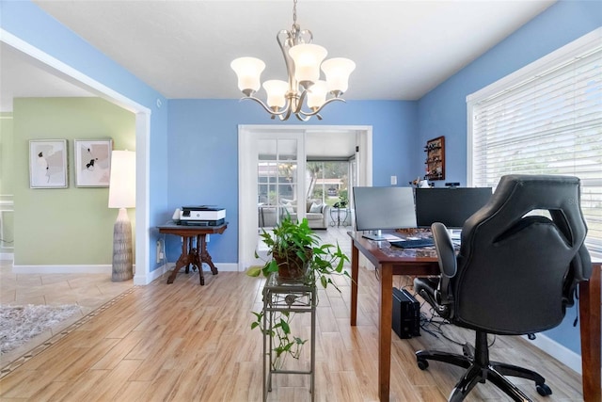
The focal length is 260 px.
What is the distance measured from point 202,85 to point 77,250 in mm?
2750

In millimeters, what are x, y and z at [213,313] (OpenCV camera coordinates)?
(-794, 1021, 2391)

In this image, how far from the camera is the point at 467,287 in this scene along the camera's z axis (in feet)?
3.94

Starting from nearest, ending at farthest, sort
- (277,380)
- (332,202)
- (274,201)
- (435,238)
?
(435,238) < (277,380) < (274,201) < (332,202)

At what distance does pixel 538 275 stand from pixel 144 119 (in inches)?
147

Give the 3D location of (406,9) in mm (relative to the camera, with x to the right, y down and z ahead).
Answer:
(724, -1306, 1793)

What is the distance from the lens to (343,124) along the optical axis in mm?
3600

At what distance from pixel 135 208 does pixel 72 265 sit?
136 cm

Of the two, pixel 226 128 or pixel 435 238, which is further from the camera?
pixel 226 128

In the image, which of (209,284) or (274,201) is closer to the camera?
(209,284)

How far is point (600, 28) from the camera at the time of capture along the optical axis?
4.78 feet

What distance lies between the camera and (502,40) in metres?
2.12

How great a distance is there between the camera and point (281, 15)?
6.08 feet

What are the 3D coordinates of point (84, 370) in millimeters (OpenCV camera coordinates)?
(-1342, 1048, 1622)

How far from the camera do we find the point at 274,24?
197 cm

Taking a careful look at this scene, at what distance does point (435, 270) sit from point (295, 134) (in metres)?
2.88

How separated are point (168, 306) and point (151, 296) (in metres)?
0.39

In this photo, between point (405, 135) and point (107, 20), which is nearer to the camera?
point (107, 20)

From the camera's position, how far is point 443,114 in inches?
118

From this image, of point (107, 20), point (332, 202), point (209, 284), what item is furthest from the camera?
point (332, 202)

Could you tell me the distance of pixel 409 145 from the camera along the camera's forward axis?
12.0 feet

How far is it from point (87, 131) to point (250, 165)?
2142 mm

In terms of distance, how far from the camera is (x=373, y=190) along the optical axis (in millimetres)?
2039
